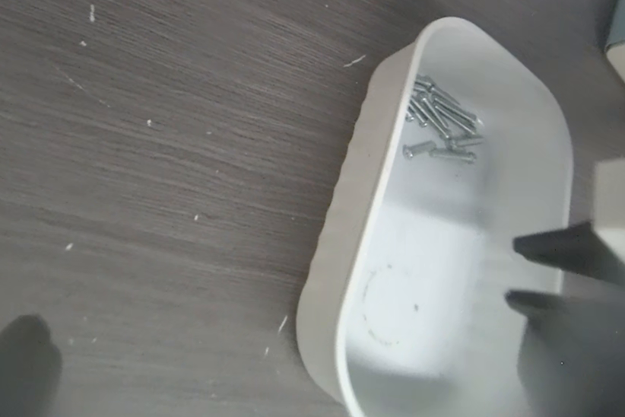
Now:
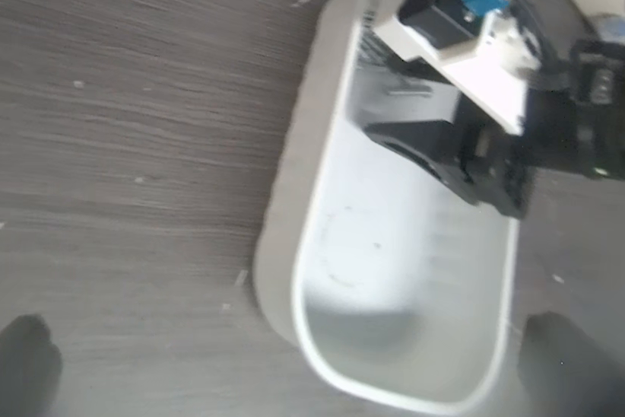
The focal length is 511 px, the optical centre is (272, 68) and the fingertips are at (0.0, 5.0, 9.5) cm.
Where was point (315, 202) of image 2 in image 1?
[360, 257]
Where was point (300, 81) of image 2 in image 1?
[350, 138]
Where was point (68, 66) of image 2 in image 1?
[141, 106]
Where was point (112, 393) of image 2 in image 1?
out of view
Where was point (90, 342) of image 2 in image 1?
[139, 369]
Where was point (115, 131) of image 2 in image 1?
[178, 169]
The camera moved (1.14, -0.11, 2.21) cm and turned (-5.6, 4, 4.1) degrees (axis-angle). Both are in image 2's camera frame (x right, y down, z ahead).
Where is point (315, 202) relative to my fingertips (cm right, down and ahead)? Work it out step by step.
In image 1: (360, 257)
Lens distortion: small
With the camera's turn undone = (360, 257) rotated by (5.6, -4, -4.1) degrees = (333, 195)
Shift in x = 333 - 315 = 18 px
Pixels from centre = 333 - 272 = 61 px
Depth = (focal length * move right - pixels from centre * move ahead) / shift = (511 * 1.14 - 61 * 2.21) / 18 = (582.54 - 134.81) / 18 = 447.73 / 18 = 24.9 cm
Right of the camera: about 2.1 cm
Down from the camera: about 6.1 cm
Offset = (right, down, depth) - fingertips = (2.1, 6.1, 24.9) - (0.0, 5.0, 9.5) = (2.1, 1.1, 15.4) cm
Between the fingers? no
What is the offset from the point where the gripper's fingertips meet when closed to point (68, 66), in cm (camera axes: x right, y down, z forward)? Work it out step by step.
In image 1: (141, 106)
Lens distortion: small
With the camera's turn undone = (141, 106) rotated by (5.6, -4, -4.1) degrees = (104, 67)
Shift in x = 104 - 68 = 36 px
Pixels from centre = 104 - 272 = -168 px
Depth = (focal length * move right - pixels from centre * move ahead) / shift = (511 * 1.14 - (-168) * 2.21) / 36 = (582.54 - (-371.28)) / 36 = 953.82 / 36 = 26.5 cm
Right of the camera = (x - centre x) * depth / focal length = (68 - 272) * 26.5 / 511 = -10.6 cm
Down from the camera = (y - centre y) * depth / focal length = (66 - 68) * 26.5 / 511 = -0.1 cm
Offset = (right, down, depth) - fingertips = (-10.6, -0.1, 26.5) - (0.0, 5.0, 9.5) = (-10.6, -5.1, 17.0) cm
Between the fingers? no
